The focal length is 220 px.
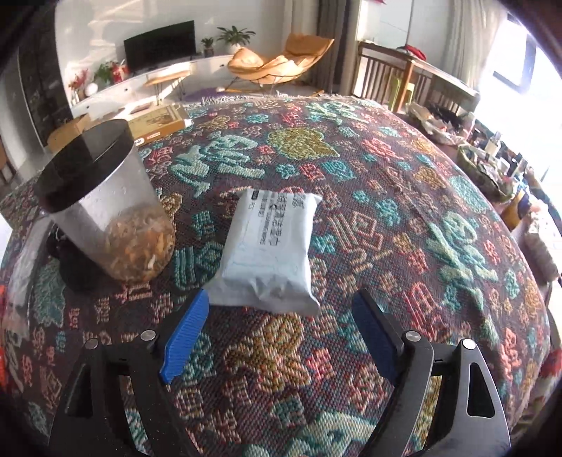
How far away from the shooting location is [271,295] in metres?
0.145

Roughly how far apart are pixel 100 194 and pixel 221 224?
12.1 cm

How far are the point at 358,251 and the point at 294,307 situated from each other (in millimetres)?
85

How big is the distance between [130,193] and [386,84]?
2.192 meters

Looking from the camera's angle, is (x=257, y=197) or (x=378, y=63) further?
(x=378, y=63)

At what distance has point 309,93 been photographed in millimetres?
1876

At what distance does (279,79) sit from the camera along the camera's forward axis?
145.3 centimetres

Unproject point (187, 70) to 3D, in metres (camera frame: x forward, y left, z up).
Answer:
(1.776, 1.026, 1.826)

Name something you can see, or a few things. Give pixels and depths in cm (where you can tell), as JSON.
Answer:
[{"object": "clear black-lidded jar", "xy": [112, 211]}, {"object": "white soft plastic packet", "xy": [270, 246], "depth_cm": 15.9}]

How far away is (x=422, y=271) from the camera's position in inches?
7.03

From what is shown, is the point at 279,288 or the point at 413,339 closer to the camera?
the point at 413,339

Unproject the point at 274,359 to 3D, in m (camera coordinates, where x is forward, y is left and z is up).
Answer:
(0.131, 0.002, -0.087)

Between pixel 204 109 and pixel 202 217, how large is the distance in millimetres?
307

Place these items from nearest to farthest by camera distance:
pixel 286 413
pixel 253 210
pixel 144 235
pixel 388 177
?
pixel 286 413 → pixel 144 235 → pixel 253 210 → pixel 388 177

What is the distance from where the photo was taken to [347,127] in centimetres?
34.7

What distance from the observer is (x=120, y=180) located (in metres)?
0.103

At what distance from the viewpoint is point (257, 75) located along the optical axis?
4.426 ft

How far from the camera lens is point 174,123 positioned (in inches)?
12.33
